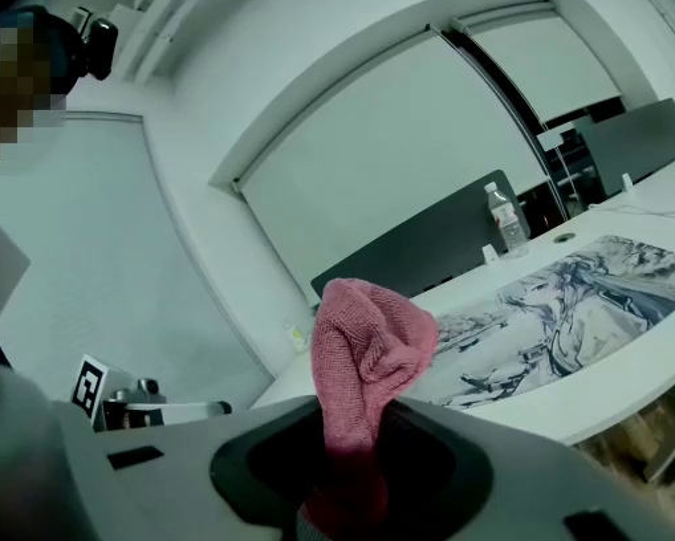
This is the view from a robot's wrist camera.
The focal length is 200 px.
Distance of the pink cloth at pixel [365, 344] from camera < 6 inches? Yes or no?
yes
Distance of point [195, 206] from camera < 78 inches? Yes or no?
yes
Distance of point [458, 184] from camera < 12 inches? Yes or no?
no
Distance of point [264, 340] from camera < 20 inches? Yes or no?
no
